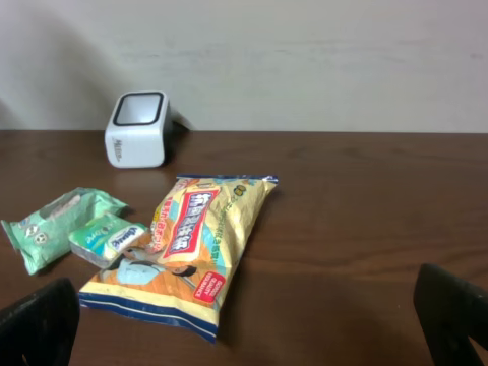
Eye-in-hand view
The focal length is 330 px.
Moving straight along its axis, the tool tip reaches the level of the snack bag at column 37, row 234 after 20.3 cm.
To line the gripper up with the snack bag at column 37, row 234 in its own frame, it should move 20.4 cm to the left and 11.3 cm down.
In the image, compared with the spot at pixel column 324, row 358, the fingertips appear higher.
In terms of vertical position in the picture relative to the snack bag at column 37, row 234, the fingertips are further down.
